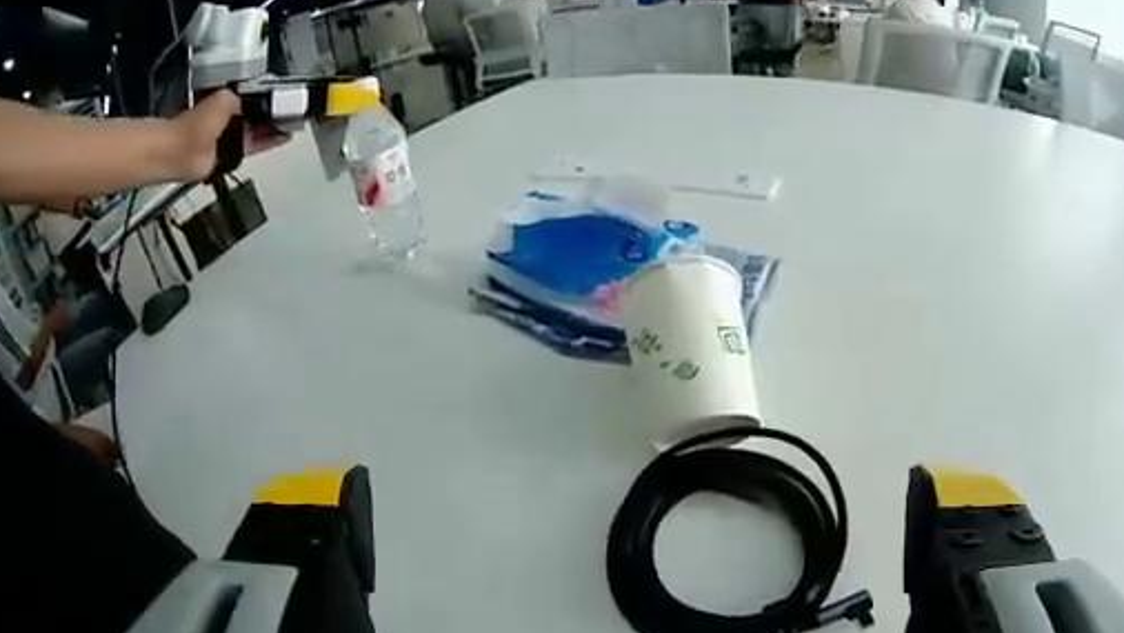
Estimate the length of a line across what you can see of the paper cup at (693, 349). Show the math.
Physical size ≈ 5.6 cm
Edge pixels: (633, 359), (747, 342)
Apparent size = sqrt((747 - 633)^2 + (359 - 342)^2) = 115 px
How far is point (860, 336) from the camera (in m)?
0.284
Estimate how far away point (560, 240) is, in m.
0.323
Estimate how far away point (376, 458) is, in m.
0.241
